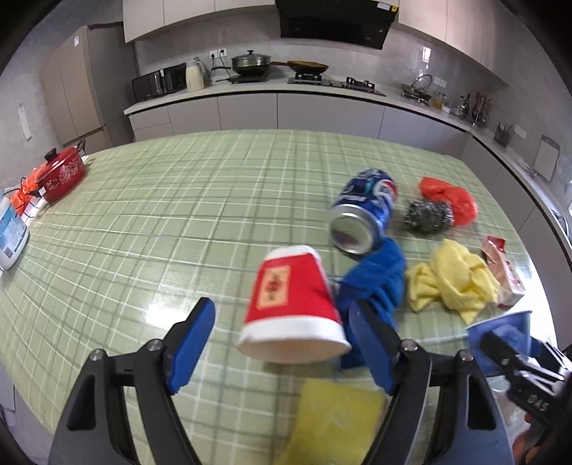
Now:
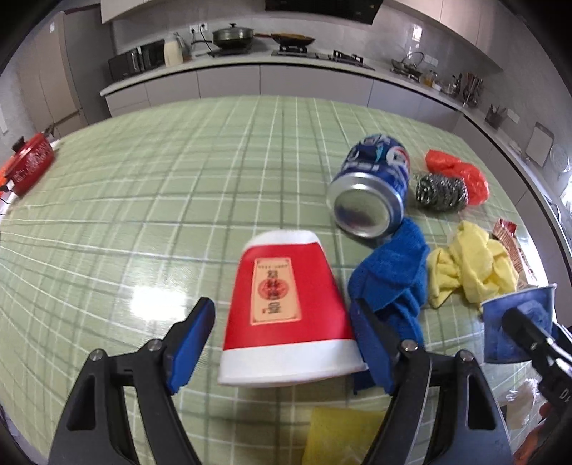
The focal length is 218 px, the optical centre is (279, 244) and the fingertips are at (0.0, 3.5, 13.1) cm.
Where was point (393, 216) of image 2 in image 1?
[375, 237]
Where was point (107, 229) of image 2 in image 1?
[146, 240]
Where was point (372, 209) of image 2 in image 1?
[358, 232]
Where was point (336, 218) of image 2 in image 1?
[332, 239]
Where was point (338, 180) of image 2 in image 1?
[333, 209]
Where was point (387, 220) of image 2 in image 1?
[370, 240]
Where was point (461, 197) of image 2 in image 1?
[445, 219]
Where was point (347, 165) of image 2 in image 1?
[342, 197]
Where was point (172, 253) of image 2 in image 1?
[204, 262]
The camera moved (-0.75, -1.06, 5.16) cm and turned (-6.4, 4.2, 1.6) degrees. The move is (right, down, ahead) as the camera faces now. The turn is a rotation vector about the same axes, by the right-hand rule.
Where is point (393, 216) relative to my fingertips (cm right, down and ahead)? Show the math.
Same point in image 1: (375, 237)
Lens distortion: too large to triangulate
Depth ≈ 14.0 cm
Right of the camera ≈ 8.1 cm
Down from the camera ≈ -2.0 cm
Offset = (right, down, depth) - fingertips = (8.1, -2.0, 14.0) - (0.0, 3.5, 13.1) = (8.1, -5.5, 0.9) cm
Between the fingers? no
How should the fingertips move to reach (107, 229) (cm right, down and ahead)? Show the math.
Same point in image 1: (146, 240)
Lens distortion: too large to triangulate
Depth ≈ 17.4 cm
Right of the camera ≈ -17.8 cm
Down from the camera ≈ -1.6 cm
Offset = (right, down, depth) - fingertips = (-17.8, -1.6, 17.4) - (0.0, 3.5, 13.1) = (-17.8, -5.1, 4.3) cm
Between the fingers? no
